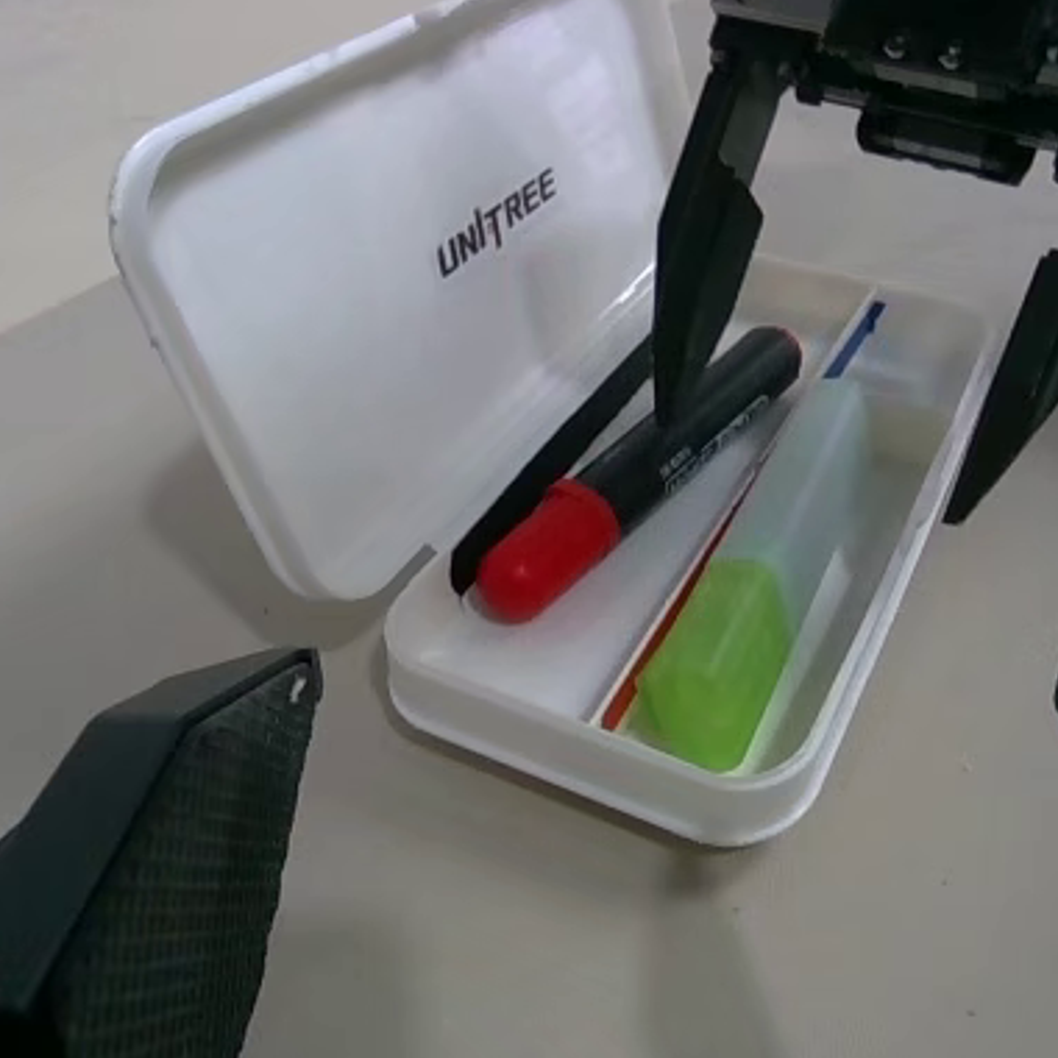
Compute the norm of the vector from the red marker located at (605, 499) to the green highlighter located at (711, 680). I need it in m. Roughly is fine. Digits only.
0.04
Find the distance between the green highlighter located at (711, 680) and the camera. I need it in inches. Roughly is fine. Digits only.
7
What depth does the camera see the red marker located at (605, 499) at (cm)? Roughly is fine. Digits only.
20
